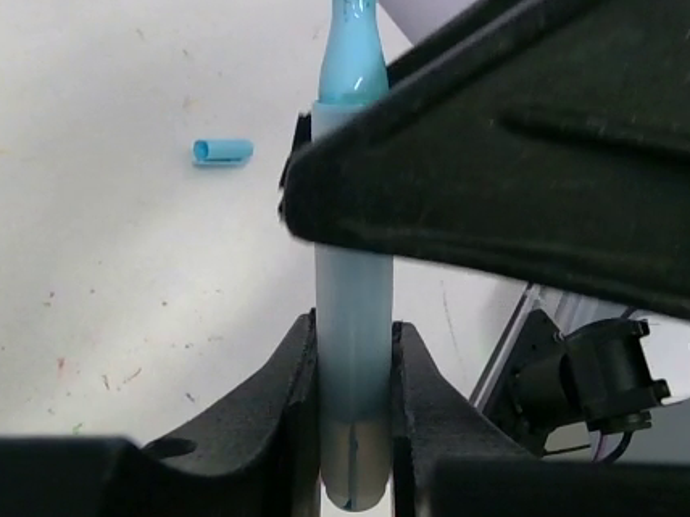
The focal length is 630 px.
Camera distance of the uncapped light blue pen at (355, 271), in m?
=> 0.106 metres
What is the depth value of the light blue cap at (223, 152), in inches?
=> 18.6 inches
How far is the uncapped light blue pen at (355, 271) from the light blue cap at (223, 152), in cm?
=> 38.4 centimetres
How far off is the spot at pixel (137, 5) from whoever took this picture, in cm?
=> 49.8 centimetres
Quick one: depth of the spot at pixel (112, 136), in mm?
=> 444 millimetres
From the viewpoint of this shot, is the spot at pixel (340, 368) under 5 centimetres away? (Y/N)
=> N
